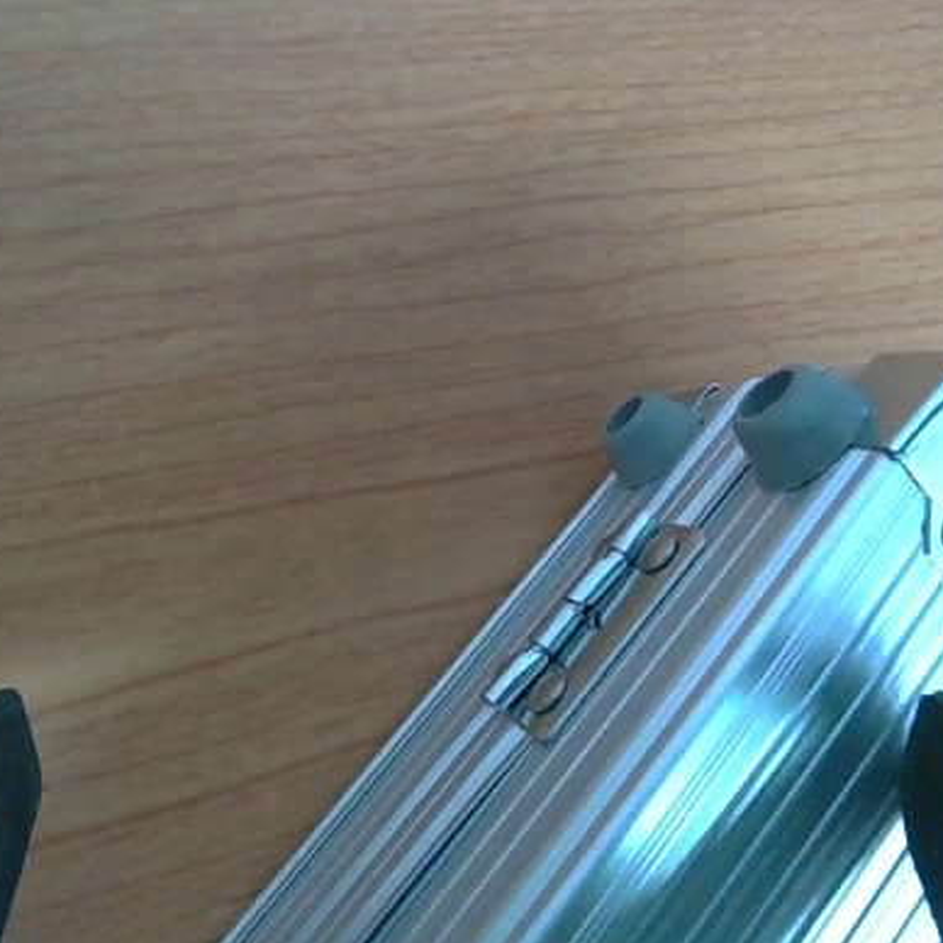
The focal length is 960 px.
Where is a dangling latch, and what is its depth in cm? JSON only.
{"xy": [544, 683], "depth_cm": 10.9}
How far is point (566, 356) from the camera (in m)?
0.157
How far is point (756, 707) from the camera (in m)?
0.090
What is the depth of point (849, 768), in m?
0.092
